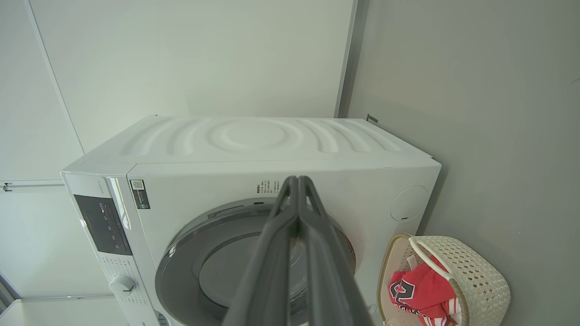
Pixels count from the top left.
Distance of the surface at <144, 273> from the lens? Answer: It's about 14.3 inches away.
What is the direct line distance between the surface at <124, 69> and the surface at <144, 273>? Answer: Around 20.0 inches, point to point.
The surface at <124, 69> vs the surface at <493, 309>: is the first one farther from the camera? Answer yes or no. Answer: Yes
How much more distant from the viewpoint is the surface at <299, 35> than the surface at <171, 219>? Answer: Roughly 11.3 inches.
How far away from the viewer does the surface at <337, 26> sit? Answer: 24.3 inches.
